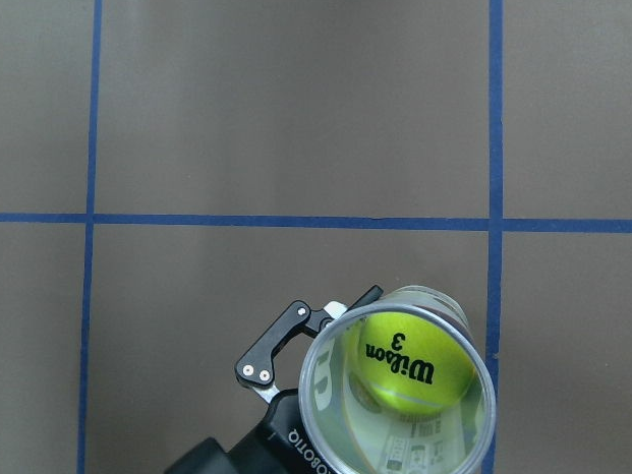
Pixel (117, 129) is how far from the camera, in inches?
~19.2 in
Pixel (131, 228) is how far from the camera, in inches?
~18.9 in
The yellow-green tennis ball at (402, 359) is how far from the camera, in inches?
~9.6 in
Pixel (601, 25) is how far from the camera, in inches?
~13.9 in
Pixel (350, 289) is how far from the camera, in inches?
~16.1 in
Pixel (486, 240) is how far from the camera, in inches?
~14.8 in
